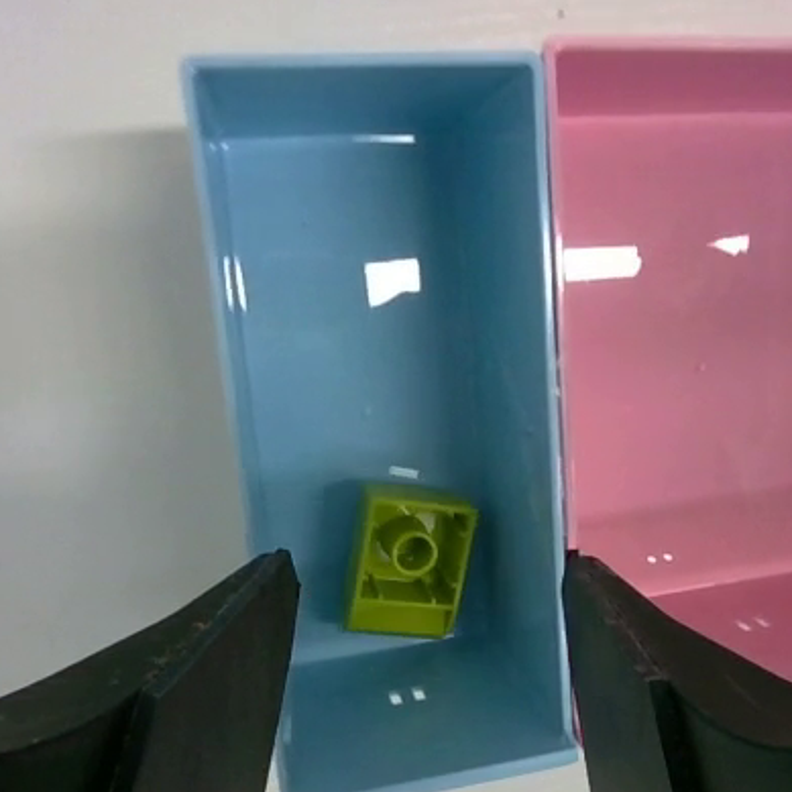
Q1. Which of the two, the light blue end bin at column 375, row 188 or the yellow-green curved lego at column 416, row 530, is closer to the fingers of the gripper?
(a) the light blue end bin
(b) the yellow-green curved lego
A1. (b)

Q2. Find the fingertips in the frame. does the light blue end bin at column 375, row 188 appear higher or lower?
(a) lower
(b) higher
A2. (b)

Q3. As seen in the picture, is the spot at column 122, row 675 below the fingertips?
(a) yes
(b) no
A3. (a)

